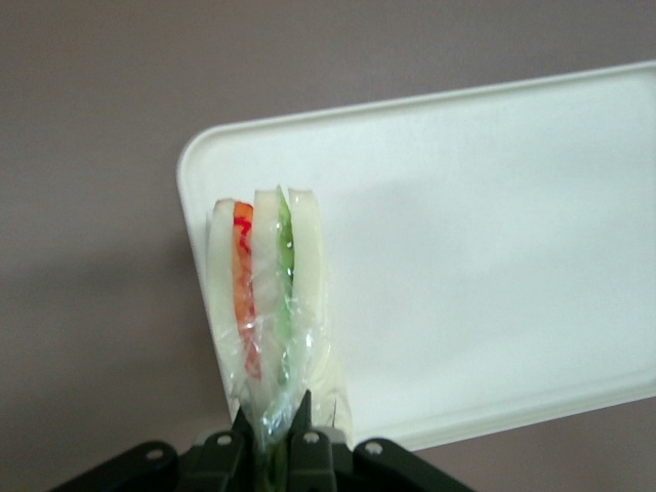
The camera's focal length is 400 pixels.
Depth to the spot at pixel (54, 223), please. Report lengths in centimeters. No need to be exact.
27 centimeters

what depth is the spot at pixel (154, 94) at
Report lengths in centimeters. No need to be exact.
27 centimeters

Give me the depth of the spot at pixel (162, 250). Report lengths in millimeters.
283 millimeters

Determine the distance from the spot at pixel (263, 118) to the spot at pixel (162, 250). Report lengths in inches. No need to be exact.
5 inches

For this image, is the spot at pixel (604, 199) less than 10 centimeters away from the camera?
no

